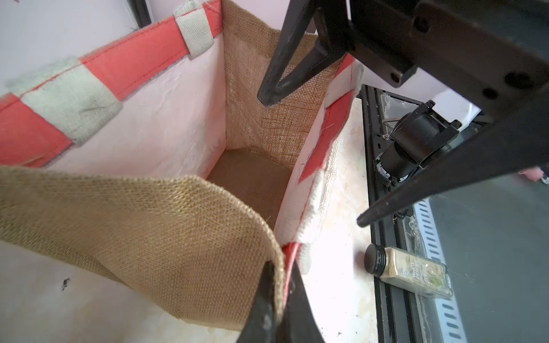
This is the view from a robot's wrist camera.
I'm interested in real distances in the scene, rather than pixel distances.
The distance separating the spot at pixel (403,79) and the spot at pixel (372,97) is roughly 546 millimetres.
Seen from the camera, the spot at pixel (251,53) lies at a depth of 225 millimetres.
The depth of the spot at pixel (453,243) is 368 millimetres.
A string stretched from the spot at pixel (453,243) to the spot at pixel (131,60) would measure 550 millimetres.
